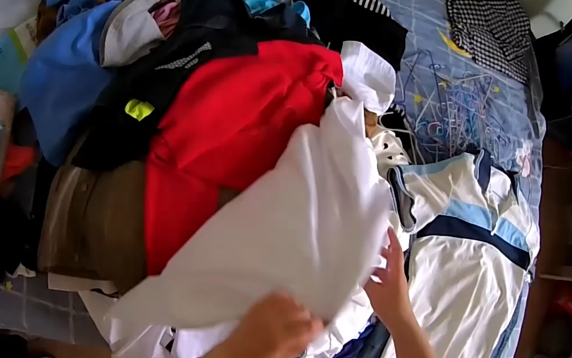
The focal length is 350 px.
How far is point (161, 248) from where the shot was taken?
1.802 ft

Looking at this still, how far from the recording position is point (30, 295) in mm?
696

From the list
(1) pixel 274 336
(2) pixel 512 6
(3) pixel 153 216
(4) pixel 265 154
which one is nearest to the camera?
(1) pixel 274 336

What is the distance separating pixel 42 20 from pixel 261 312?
877 millimetres

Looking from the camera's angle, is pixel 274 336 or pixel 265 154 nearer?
pixel 274 336

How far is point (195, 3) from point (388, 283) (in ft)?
2.569

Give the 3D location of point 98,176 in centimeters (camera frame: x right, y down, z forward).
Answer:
(-33.6, -1.0, 57.2)

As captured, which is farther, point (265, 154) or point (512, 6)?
point (512, 6)

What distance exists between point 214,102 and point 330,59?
0.387 metres

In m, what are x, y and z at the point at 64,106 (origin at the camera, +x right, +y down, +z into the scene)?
(-0.464, -0.165, 0.630)

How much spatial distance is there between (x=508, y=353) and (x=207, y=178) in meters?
1.266

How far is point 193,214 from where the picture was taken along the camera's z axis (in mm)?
574

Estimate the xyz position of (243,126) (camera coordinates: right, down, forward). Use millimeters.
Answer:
(-72, -90, 594)

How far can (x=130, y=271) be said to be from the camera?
0.552 m

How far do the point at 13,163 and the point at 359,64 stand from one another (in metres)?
0.969

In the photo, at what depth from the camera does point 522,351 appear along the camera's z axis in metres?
1.736

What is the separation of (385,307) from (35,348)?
46.42 inches

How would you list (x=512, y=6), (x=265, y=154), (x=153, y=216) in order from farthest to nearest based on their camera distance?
(x=512, y=6), (x=265, y=154), (x=153, y=216)

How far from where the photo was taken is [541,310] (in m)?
1.735

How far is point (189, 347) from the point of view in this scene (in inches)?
26.24

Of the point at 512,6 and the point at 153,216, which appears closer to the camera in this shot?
the point at 153,216

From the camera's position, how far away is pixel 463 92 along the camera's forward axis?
103.0 cm

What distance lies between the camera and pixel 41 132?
0.641m
